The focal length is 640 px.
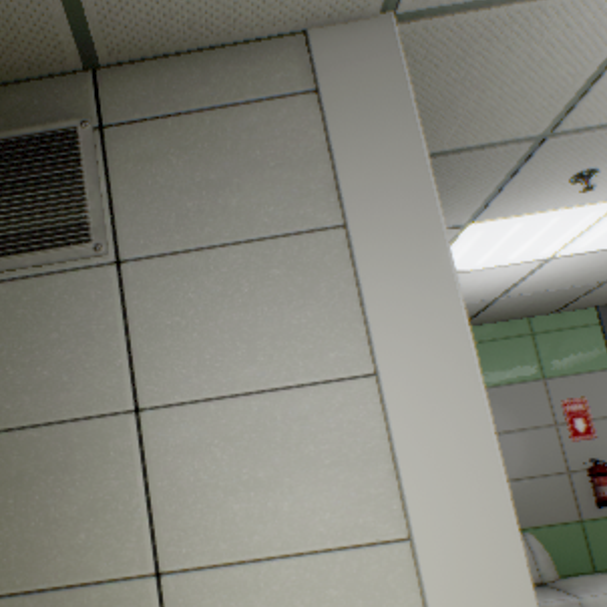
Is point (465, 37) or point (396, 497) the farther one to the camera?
point (465, 37)

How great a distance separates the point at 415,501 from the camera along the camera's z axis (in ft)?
6.17

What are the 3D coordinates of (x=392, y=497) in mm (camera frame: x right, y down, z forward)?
(247, 573, 1904)

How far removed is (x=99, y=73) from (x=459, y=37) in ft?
4.23

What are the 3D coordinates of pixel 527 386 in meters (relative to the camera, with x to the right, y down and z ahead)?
(2.29, 0.94, 7.37)

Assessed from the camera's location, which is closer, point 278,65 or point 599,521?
point 278,65

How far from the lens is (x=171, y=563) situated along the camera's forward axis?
1.76 m

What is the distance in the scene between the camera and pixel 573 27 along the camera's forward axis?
270 cm

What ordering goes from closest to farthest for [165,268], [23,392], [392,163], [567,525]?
1. [23,392]
2. [165,268]
3. [392,163]
4. [567,525]

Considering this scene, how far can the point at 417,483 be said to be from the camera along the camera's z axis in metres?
1.90

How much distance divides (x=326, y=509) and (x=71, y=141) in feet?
4.71

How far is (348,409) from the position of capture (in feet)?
6.46

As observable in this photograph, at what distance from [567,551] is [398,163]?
19.8 feet

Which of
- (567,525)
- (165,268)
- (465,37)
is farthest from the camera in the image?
(567,525)

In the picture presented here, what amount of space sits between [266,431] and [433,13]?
154 cm

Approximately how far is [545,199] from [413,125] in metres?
2.33

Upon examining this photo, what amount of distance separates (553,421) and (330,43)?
19.6ft

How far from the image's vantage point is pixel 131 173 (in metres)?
2.12

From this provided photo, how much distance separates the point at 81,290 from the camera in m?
1.98

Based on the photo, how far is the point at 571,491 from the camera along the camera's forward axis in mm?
7084

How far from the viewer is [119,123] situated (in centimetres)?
217

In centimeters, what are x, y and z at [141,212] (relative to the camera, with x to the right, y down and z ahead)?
(-54, -29, 208)

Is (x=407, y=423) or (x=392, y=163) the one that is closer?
(x=407, y=423)
